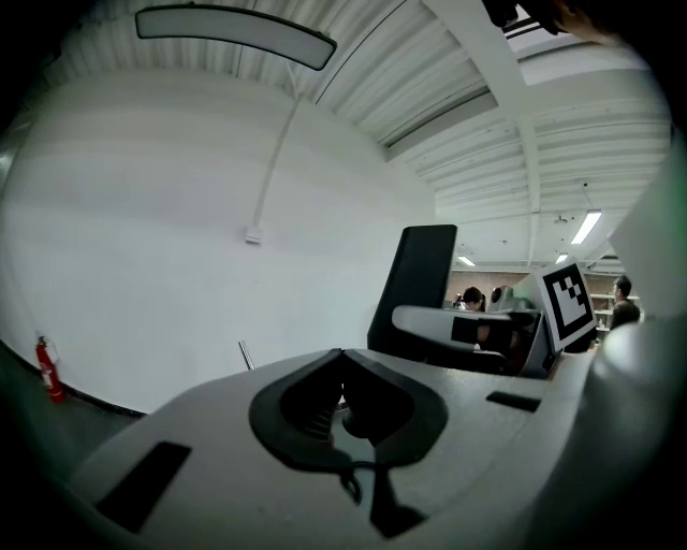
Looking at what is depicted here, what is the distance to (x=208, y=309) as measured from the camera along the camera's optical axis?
724 millimetres

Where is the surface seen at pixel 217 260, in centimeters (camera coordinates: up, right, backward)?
(7.1, -68.3, -74.8)

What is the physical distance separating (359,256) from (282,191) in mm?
720

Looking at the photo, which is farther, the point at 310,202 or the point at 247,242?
the point at 310,202

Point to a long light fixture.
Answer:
(237,35)

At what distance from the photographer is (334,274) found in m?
1.15

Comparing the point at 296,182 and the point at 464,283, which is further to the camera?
the point at 464,283

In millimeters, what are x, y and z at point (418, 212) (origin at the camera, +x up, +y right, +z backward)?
(723, 876, -1741)

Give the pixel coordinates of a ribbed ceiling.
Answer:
(451, 63)

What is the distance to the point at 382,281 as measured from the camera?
1.43 m

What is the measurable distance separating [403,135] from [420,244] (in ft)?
5.93

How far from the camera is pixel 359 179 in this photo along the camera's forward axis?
1253 mm

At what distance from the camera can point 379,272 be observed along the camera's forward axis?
139.8 cm

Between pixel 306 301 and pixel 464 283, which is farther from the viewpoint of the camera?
pixel 464 283

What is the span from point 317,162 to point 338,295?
39.23 inches

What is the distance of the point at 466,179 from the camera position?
1.61 meters

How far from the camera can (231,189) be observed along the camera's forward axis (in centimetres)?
76.0

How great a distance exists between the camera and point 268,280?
2.982ft

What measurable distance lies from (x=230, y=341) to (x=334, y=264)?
2.714 ft
